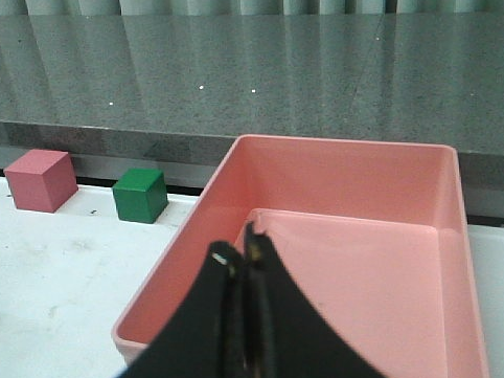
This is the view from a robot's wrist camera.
Prompt: Given a maximum jaw aperture of 4.9 centimetres, is the green cube at (141, 196) too wide to be grasped between the jaws? True or false?
Response: True.

Prompt: Across the image, toward the pink cube at (41, 178), which way does the green cube at (141, 196) need to go? Left or right?
Response: left

Prompt: Horizontally in the photo, is the path from the green cube at (141, 196) to the pink bin at (362, 217) to the right or to the left?
Response: right

